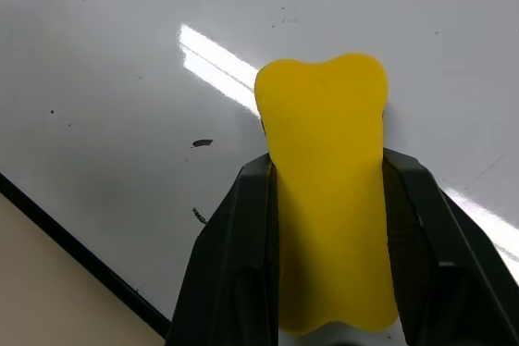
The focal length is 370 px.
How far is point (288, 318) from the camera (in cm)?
8.7
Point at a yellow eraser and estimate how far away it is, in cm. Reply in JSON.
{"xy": [327, 189], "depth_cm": 8.7}
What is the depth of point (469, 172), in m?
0.106
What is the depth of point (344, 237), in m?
0.085
